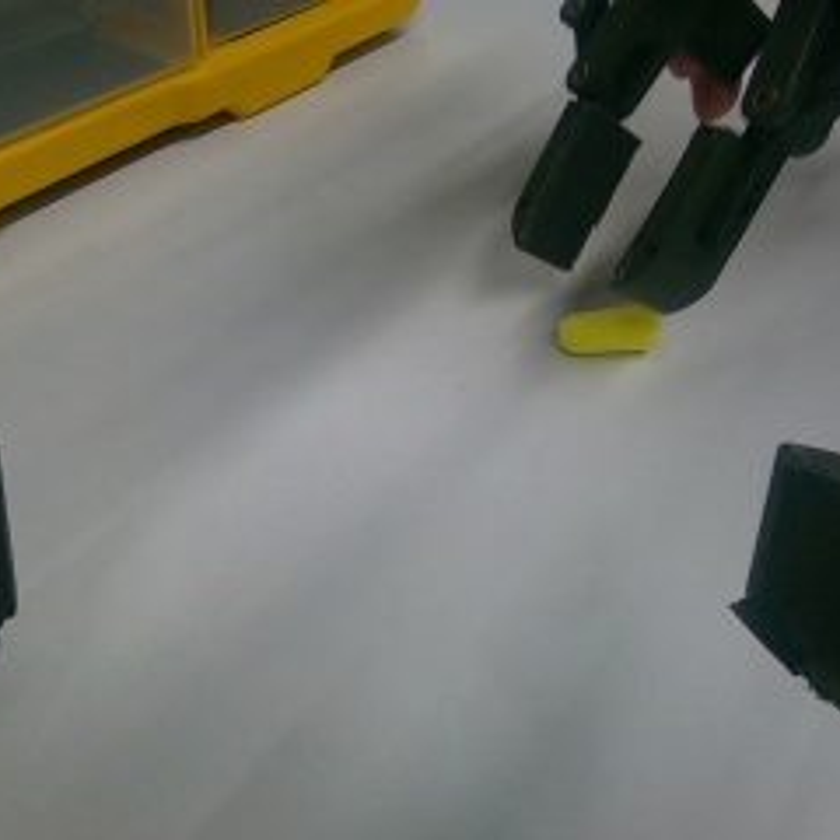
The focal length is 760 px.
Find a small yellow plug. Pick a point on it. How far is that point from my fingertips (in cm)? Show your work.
Where the fingertips would meet: pixel (376, 470), depth ~ 11.4 cm
Small yellow plug: pixel (614, 330), depth ~ 20.1 cm
Forward = object depth - fingertip depth = 20.1 - 11.4 = 8.7 cm
Right of the fingertips ~ 7.1 cm
Down from the fingertips ~ -3.1 cm
Straight-line distance = sqrt(forward**2 + right**2 + down**2) = sqrt(8.7**2 + 7.1**2 + (-3.1)**2) = 11.6 cm
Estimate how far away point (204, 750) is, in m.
0.138
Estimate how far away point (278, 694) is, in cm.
14.5
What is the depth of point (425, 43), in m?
0.360
